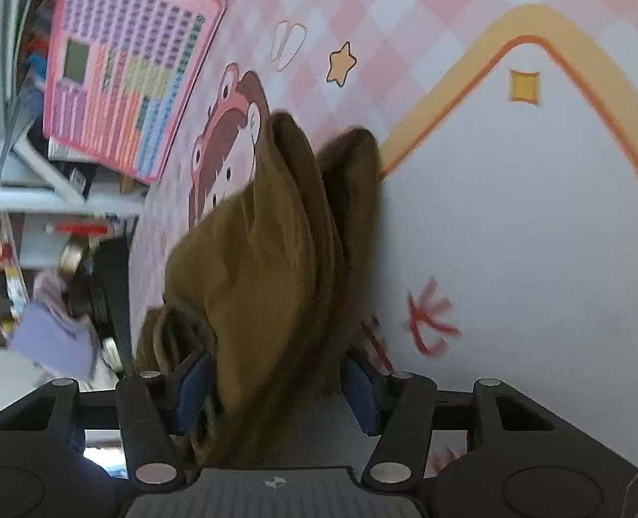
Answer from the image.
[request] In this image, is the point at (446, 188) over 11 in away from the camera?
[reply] No
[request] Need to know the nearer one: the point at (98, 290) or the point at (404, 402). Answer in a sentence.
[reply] The point at (404, 402) is nearer the lens.
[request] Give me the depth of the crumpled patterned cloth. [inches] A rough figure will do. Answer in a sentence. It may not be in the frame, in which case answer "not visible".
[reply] not visible
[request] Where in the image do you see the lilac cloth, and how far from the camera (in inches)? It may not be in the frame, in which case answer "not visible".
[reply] (50, 340), 29 in
